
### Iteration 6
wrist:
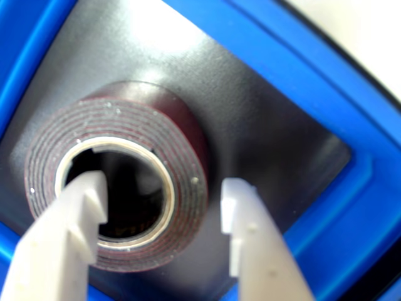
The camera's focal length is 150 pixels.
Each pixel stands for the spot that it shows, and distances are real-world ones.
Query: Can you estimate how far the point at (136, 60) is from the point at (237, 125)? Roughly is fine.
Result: approx. 9 centimetres
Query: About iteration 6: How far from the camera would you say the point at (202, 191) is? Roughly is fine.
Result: approx. 10 centimetres
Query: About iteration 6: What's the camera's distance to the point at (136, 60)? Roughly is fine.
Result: approx. 12 centimetres

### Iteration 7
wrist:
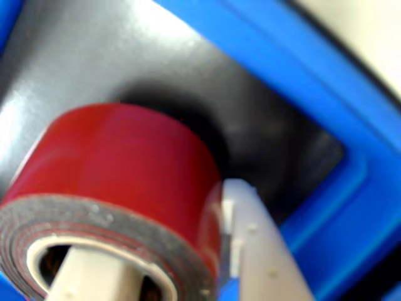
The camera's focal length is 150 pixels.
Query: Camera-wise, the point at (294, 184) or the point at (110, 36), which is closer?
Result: the point at (110, 36)
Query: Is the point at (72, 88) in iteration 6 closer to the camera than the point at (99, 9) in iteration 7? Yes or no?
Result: no
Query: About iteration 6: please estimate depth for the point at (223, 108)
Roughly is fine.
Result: approx. 12 centimetres
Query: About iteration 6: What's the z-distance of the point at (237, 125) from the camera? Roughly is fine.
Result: approx. 12 centimetres
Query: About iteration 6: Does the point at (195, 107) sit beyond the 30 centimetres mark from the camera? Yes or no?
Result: no
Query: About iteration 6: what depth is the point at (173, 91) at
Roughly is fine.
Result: approx. 12 centimetres
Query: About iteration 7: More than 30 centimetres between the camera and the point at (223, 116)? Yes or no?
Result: no
